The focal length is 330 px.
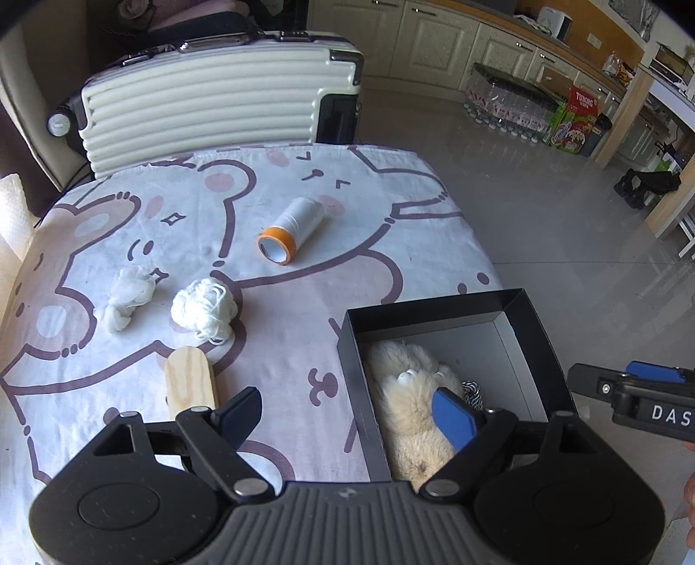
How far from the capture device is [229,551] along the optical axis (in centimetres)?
4.1

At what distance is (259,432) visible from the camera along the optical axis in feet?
0.876

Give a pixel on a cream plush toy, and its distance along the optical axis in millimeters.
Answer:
(408,391), 231 millimeters

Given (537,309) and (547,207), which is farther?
(547,207)

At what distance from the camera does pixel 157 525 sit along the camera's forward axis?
4.3 cm

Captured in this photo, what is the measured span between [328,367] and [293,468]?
0.102 m

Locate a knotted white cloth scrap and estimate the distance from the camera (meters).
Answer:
[128,298], 0.275 meters

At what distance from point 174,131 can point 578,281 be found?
973mm

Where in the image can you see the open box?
(439,307)

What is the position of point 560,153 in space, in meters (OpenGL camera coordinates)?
(1.061, 0.810, -1.192)

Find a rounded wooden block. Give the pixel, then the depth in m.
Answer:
[191,383], 0.257 m

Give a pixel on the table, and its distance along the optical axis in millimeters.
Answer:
(269,370), 298 millimeters

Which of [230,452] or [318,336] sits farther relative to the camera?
[318,336]

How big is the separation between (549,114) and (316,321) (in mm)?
1480

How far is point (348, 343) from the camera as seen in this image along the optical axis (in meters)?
0.269

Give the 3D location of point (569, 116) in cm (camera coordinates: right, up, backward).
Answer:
(105.4, 94.7, -102.9)

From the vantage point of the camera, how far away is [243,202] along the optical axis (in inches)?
16.28

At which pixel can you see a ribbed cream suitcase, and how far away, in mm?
(204,109), 396 mm

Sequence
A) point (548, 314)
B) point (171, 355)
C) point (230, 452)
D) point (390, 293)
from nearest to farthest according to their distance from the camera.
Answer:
1. point (230, 452)
2. point (171, 355)
3. point (390, 293)
4. point (548, 314)

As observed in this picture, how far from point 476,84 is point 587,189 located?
2.194 feet

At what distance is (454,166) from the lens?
873 millimetres

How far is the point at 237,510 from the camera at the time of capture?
52 mm

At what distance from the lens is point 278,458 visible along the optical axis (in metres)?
0.258
